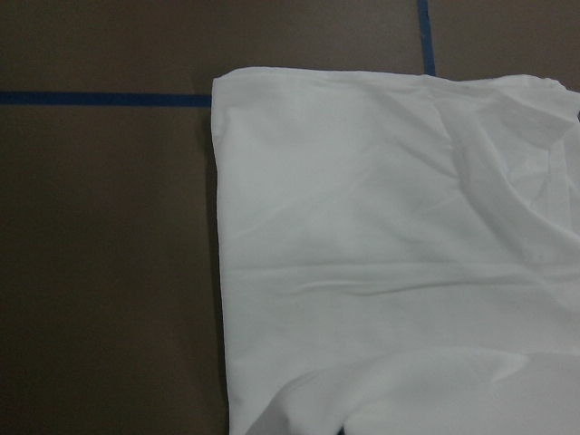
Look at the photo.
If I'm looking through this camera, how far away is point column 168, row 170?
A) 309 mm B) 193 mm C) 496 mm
A
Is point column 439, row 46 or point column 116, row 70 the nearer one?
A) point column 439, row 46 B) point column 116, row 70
B
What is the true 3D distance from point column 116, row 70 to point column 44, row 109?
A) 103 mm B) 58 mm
B
